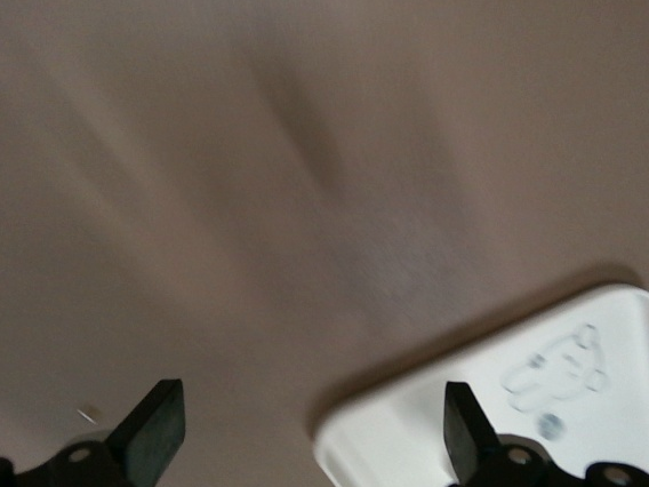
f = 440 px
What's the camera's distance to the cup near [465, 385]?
no cup visible
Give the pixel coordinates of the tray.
[544, 407]
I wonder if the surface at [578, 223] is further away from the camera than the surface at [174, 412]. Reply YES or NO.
YES
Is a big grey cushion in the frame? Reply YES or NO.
NO
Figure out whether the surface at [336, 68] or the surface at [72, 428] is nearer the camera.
the surface at [336, 68]
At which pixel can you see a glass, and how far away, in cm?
not found
